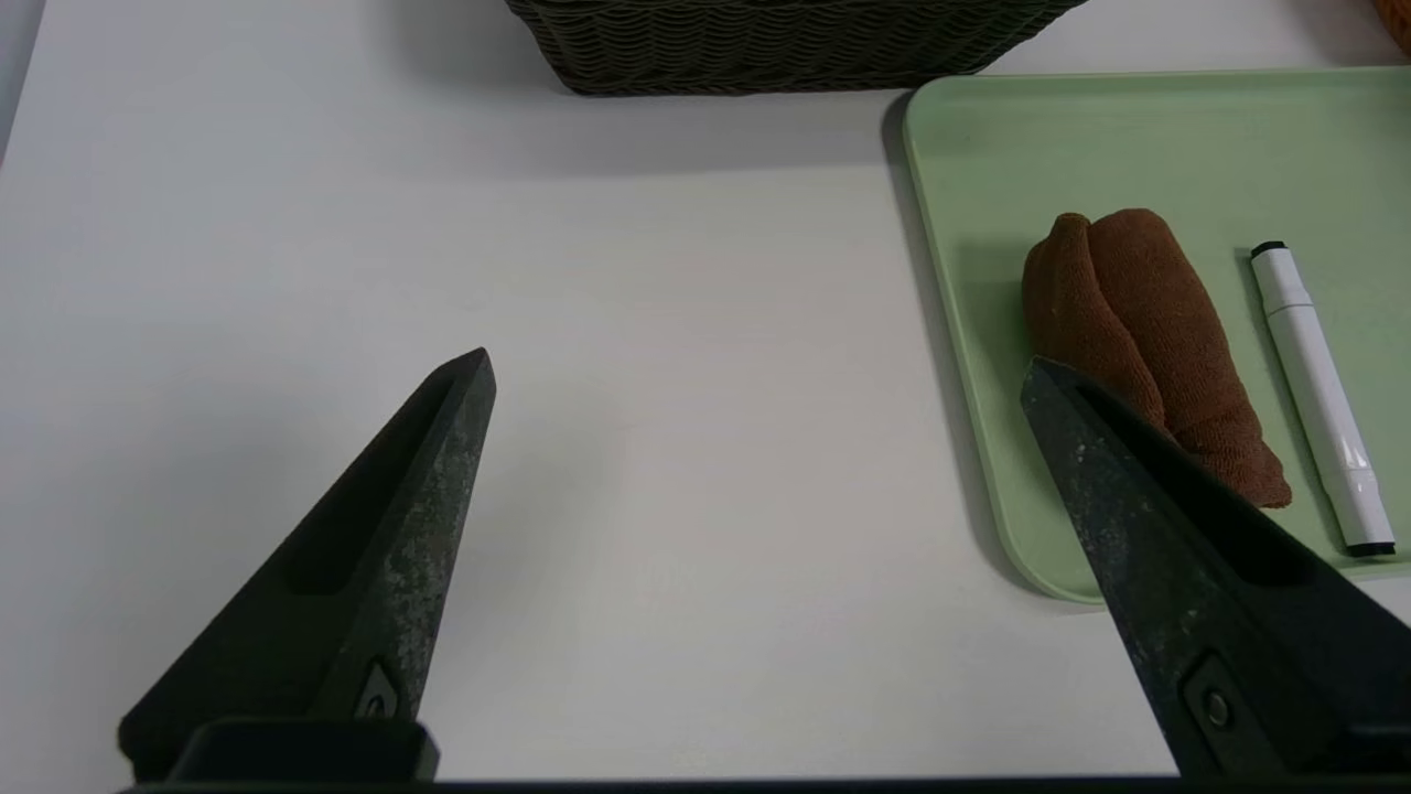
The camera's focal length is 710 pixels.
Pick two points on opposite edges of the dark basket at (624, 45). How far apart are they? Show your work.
Actual span ≈ 23.1 cm
Edges: (539, 47), (1012, 47)
Apparent span = 1012 - 539 = 473 px
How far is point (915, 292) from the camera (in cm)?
34.0
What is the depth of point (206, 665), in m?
0.07
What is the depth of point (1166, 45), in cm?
41.3
